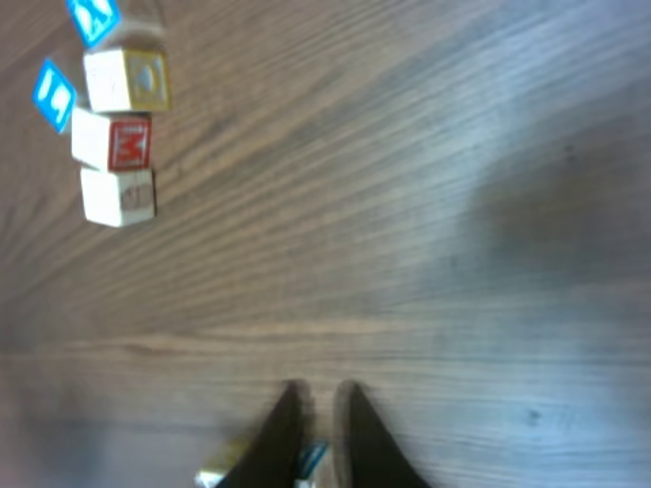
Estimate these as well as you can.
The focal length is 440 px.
[request] if the hand moves 7.7 cm straight ahead, does it still fall short of the blue-faced cube at pixel column 56, row 95
(A) No
(B) Yes
[reply] B
[request] Is the target, the blue-faced cube at pixel column 56, row 95, left or right of where the fingers are?
(A) left
(B) right
[reply] A
[request] Which vertical adjustment, up or down in the camera picture, aims the jaws straight at the blue-faced cube at pixel column 56, row 95?
(A) up
(B) down
[reply] A
